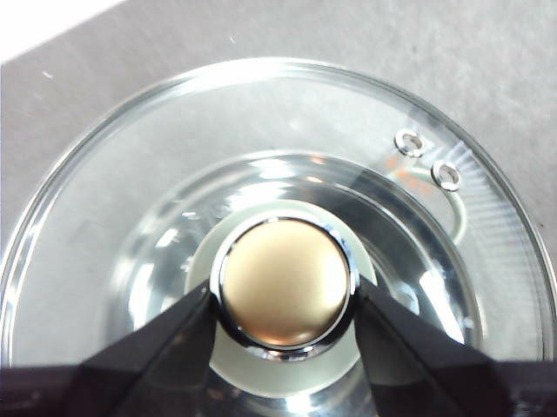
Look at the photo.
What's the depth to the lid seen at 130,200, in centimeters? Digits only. 36.3
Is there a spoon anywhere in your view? No, there isn't.
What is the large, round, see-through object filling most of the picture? A glass lid
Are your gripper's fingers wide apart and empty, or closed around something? They are closed around the round knob in the middle.
